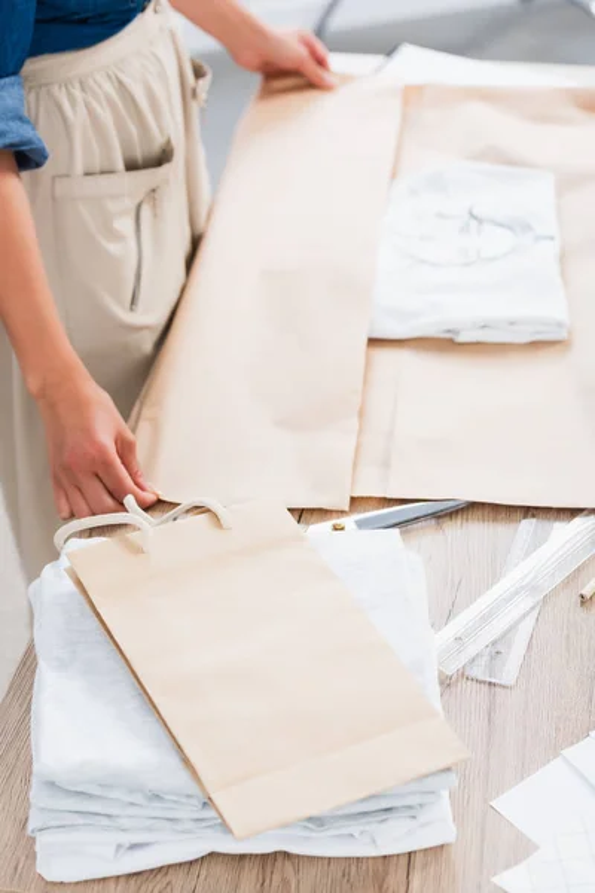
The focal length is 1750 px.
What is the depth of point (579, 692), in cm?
119.6
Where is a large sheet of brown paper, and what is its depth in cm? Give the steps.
Pixel: (278, 305)
Opposite edges: (225, 499), (344, 85)
Size in pixels = √((344 - 225)² + (499 - 85)²) = 431 px
Actual size ≈ 38.2 cm
Depth = focal length × actual size / size in pixels = 1750 × 38.2 / 431 = 155.1 cm
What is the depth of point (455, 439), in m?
1.410
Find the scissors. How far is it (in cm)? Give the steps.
Pixel: (393, 515)
Opposite edges: (310, 529), (470, 503)
Size in pixels = √((470 - 310)² + (529 - 503)²) = 162 px
Actual size ≈ 12.5 cm
Depth = focal length × actual size / size in pixels = 1750 × 12.5 / 162 = 135.0 cm
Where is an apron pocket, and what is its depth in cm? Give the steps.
Pixel: (121, 265)
Opposite edges: (112, 393), (127, 173)
Size in pixels = √((127 - 112)² + (393 - 173)²) = 221 px
Actual size ≈ 21.5 cm
Depth = focal length × actual size / size in pixels = 1750 × 21.5 / 221 = 170.2 cm
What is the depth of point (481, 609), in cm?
125.7
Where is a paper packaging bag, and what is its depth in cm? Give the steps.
Pixel: (262, 666)
Opposite edges: (116, 538), (393, 785)
Size in pixels = √((393 - 116)² + (785 - 538)²) = 371 px
Actual size ≈ 24.3 cm
Depth = focal length × actual size / size in pixels = 1750 × 24.3 / 371 = 114.6 cm
